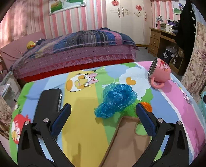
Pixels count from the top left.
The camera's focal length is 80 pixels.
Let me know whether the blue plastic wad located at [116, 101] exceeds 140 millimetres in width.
No.
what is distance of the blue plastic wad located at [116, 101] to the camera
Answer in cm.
14.4 centimetres.
